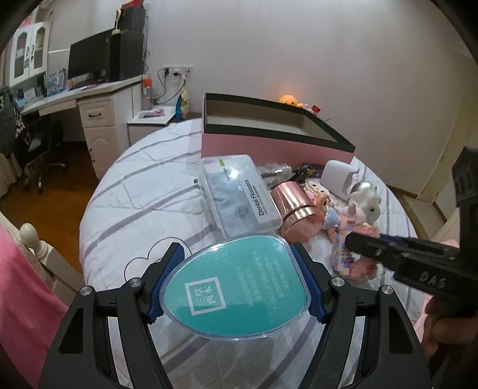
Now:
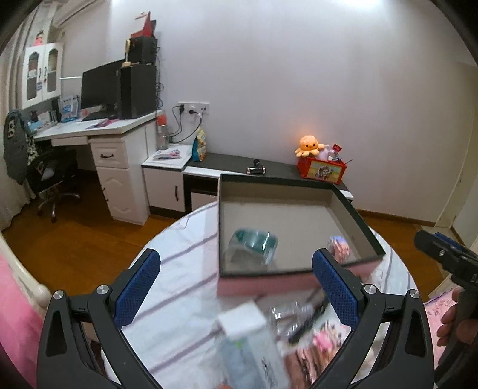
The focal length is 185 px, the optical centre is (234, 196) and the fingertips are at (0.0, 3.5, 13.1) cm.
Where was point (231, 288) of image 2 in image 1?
[213, 146]
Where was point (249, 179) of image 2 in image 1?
[230, 98]
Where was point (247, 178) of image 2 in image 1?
[229, 97]
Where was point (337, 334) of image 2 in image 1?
[319, 190]
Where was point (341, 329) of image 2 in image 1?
[323, 189]
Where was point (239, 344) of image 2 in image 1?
[222, 163]
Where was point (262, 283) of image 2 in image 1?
[242, 140]
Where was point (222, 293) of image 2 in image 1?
[205, 154]
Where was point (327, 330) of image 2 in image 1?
[310, 187]
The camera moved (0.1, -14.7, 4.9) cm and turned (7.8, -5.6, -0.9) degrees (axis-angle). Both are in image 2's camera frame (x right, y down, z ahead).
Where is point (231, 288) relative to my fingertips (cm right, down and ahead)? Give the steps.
In image 1: (213, 146)
Lens distortion: too large to triangulate
Estimated depth ≈ 20.9 cm
Right of the camera ≈ -0.4 cm
Down from the camera ≈ 11.4 cm
From the fingertips = (right, down, depth) - fingertips = (-0.4, 11.4, 20.9) - (0.0, 3.5, 13.1) = (-0.4, 7.9, 7.8) cm
Between the fingers? no
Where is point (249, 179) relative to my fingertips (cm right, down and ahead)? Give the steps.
In image 1: (230, 98)
Lens distortion: too large to triangulate
Estimated depth ≈ 38.6 cm
Right of the camera ≈ 3.2 cm
Down from the camera ≈ -3.7 cm
From the fingertips = (right, down, depth) - fingertips = (3.2, -3.7, 38.6) - (0.0, 3.5, 13.1) = (3.2, -7.2, 25.5) cm
Between the fingers? no
